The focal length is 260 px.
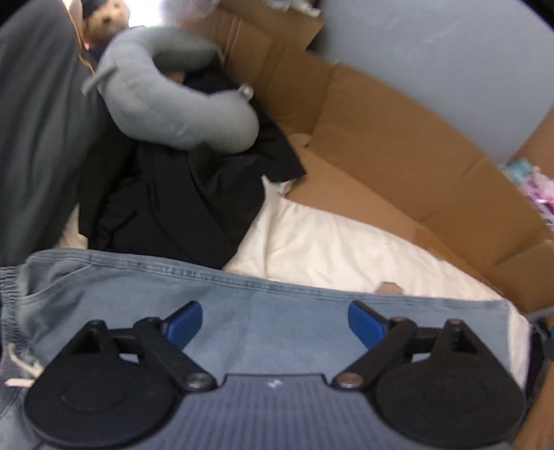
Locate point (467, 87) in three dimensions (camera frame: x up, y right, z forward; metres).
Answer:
(0.254, 0.293, 0.256)

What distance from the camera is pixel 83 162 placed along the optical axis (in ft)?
0.84

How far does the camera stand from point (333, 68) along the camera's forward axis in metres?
0.34

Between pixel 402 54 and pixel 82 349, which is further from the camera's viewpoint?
pixel 402 54

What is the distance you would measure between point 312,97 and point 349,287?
34.4 centimetres

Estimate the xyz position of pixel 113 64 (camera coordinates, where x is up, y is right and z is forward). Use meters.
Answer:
(0.237, -0.216, 0.207)

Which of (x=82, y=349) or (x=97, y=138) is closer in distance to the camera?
(x=82, y=349)

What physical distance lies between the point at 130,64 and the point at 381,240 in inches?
18.89

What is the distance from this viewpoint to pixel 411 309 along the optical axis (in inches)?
14.72

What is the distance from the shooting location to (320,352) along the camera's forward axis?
12.71 inches

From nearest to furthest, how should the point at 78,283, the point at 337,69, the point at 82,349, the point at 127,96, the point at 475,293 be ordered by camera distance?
1. the point at 82,349
2. the point at 127,96
3. the point at 78,283
4. the point at 337,69
5. the point at 475,293

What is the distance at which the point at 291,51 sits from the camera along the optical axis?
1.103ft

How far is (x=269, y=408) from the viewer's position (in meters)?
0.05

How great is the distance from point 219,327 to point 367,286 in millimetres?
231

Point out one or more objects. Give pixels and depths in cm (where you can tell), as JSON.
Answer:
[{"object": "cream sheet", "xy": [339, 245], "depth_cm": 40.5}, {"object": "light-blue denim garment", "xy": [273, 311], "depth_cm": 33.4}, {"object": "dark fabric mass", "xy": [37, 121]}, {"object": "grey neck pillow", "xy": [172, 107], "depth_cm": 25.5}]

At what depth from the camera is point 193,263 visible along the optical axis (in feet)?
1.03

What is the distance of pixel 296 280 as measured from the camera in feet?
1.19

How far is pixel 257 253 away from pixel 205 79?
33.1 cm
